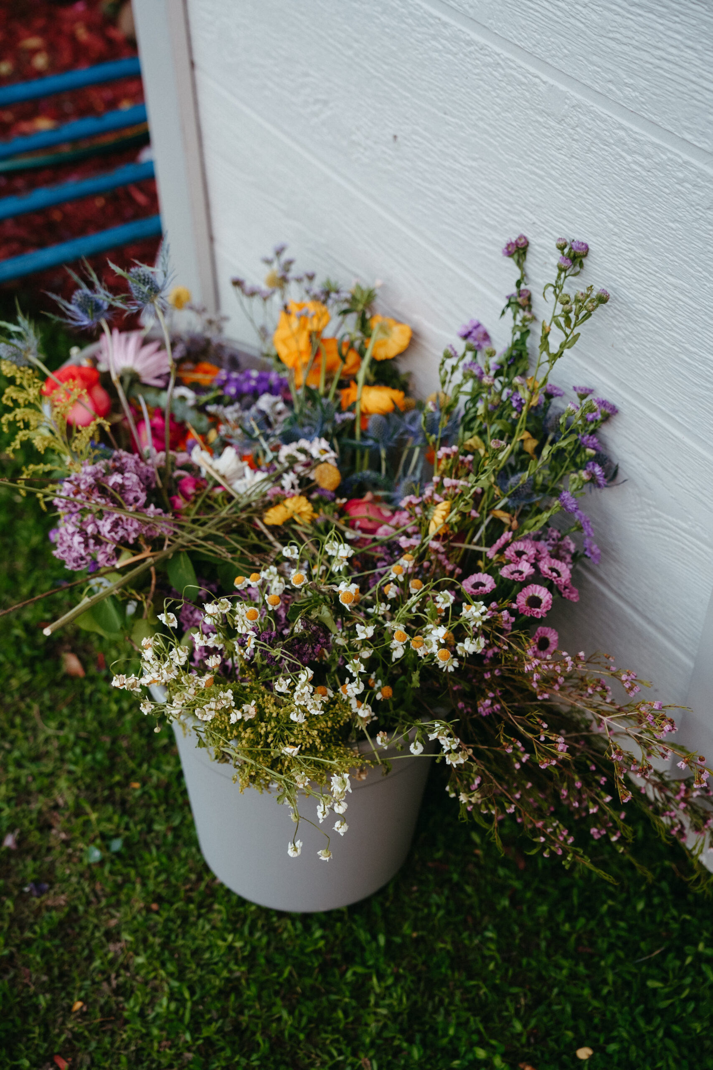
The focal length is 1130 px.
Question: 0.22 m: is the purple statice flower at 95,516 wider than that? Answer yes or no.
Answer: No.

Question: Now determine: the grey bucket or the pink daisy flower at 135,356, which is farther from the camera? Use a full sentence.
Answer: Looking at the grey bucket and the pink daisy flower at 135,356, the one further back is the pink daisy flower.

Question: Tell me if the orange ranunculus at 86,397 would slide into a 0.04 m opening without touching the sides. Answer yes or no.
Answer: No.

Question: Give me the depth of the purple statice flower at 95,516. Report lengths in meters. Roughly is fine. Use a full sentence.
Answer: By my estimate, the purple statice flower at 95,516 is 1.1 m from the camera.

